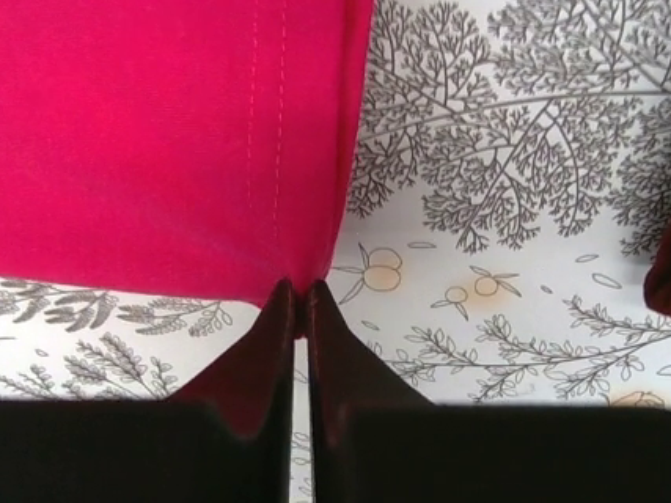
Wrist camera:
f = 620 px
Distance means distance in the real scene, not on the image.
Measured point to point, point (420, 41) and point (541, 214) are 6 cm apart.
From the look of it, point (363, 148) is 16 cm from the camera.
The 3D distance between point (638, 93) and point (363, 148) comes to 7 cm.
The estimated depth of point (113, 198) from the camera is 17 cm.
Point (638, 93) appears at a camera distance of 15 cm.
